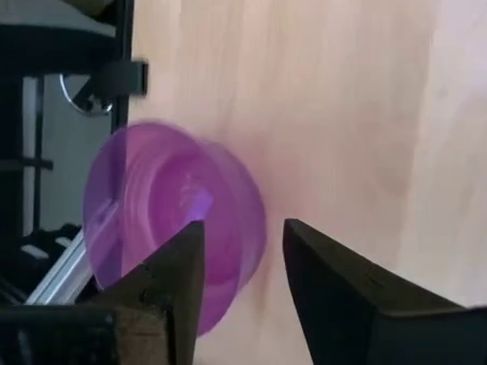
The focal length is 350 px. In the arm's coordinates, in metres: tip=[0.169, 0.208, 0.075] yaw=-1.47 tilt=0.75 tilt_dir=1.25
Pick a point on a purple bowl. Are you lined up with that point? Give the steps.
Purple bowl: pixel (168, 180)
Going straight down, the gripper lands at: (336, 203)
Gap right in the image: about -0.112 m
Gap up in the image: about 0.004 m
Image right, in the arm's axes = (cos(yaw), sin(yaw)) = (cos(-1.47), sin(-1.47)) = (0.101, -0.995)
Image up, in the arm's axes = (-sin(yaw), cos(yaw)) = (0.995, 0.101)
Move = gap right * image right + gap up * image up = -0.112 * (0.101, -0.995) + 0.004 * (0.995, 0.101) = (-0.007, 0.112) m
Target = tip + move = (0.169, 0.208) + (-0.007, 0.112) = (0.162, 0.320) m
Distance to move = sqrt((-0.007)^2 + 0.112^2) = 0.112 m
Lined up (within 0.02 m)? 0.112 >= 0.02, so no
